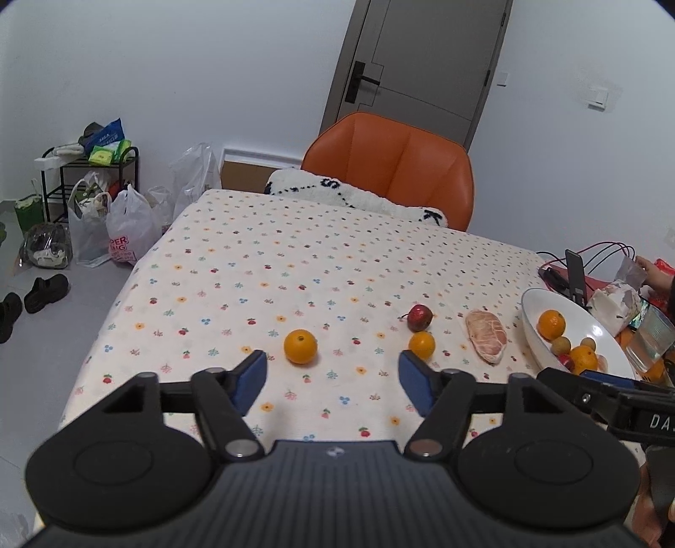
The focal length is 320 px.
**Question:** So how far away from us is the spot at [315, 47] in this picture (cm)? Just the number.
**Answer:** 129.3

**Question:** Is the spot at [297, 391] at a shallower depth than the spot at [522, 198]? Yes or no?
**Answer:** Yes.

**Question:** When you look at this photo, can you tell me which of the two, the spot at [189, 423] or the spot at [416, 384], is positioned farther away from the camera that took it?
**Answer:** spot at [189, 423]

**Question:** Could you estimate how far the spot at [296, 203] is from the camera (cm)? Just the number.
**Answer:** 49.6

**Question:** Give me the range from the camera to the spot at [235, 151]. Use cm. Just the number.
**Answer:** 155.4

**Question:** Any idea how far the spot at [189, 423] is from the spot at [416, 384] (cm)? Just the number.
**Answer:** 13.7

